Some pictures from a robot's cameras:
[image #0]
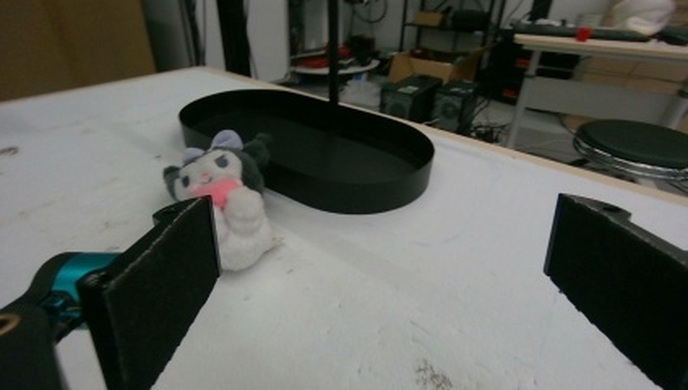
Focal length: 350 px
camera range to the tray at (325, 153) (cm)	37.7
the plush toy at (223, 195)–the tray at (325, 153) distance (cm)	17.9
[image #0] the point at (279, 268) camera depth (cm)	23.3
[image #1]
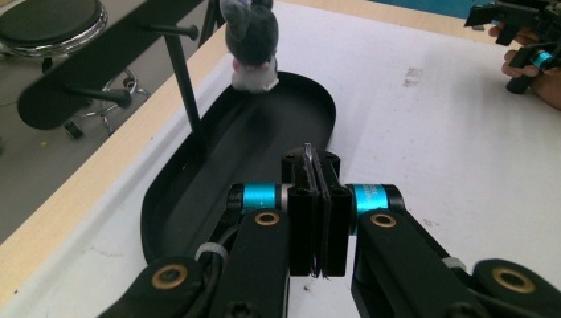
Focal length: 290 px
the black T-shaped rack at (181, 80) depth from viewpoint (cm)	25.9
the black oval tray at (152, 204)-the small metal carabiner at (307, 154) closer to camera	small metal carabiner
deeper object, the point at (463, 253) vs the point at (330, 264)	point at (463, 253)
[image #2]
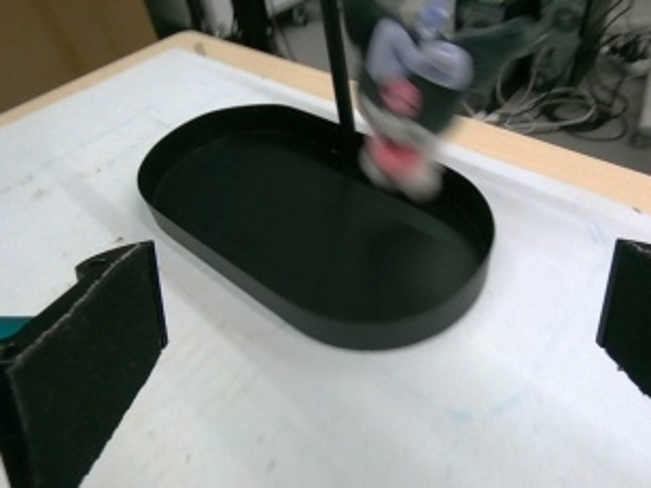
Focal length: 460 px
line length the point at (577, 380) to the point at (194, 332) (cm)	22.1
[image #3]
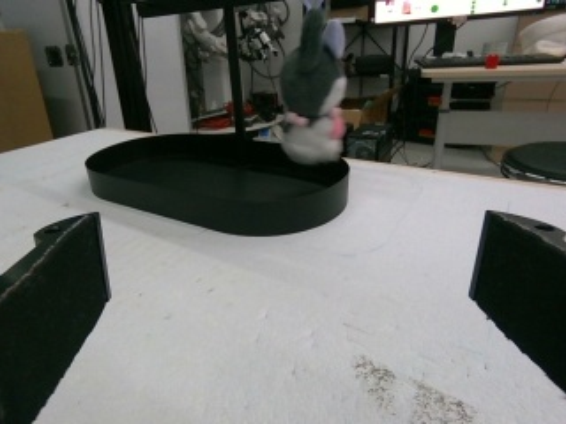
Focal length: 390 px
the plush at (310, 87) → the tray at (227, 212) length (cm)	14.1
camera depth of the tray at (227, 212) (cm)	29.7
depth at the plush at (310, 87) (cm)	34.8
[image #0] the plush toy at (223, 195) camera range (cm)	21.2
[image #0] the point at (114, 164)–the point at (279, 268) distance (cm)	23.0
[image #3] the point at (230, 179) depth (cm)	41.2
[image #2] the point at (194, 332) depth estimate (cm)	29.2
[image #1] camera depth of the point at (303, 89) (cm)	39.9
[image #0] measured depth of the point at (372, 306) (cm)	20.9
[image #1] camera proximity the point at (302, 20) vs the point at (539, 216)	point at (539, 216)
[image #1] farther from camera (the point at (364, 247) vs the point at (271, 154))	point at (271, 154)
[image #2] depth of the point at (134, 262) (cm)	8.4
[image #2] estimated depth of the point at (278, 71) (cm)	57.7
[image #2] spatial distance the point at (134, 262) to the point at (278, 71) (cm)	54.0
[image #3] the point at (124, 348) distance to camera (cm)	19.2
